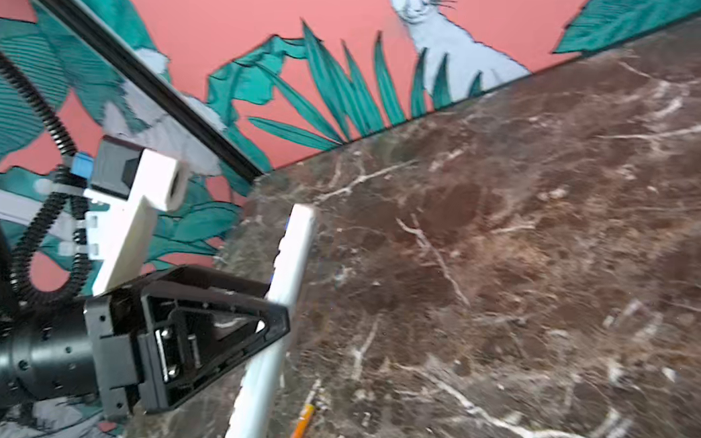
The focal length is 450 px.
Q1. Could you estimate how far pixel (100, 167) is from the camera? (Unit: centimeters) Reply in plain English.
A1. The distance from the camera to pixel (100, 167) is 26.4 centimeters.

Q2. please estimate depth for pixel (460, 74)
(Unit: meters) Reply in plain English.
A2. Looking through the camera, pixel (460, 74) is about 0.621 meters away.

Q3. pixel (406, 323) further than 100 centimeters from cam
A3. nope

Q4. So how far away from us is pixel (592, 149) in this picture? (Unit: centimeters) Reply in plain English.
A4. In camera coordinates, pixel (592, 149) has a depth of 41.2 centimeters.

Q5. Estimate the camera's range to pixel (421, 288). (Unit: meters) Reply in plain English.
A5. Pixel (421, 288) is at a depth of 0.458 meters.

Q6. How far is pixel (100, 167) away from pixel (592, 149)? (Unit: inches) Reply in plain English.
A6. A straight line from pixel (100, 167) to pixel (592, 149) would be 15.6 inches long.

